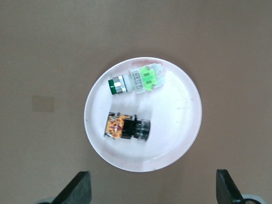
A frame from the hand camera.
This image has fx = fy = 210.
Prompt: Give your best guess for how wide the plate at pixel 177,109 is.
Response: about 18.6 cm

Prompt: How far apart are the orange switch at pixel 128,126 and the plate at pixel 177,109 in real space, point to point?
Response: about 9.0 cm

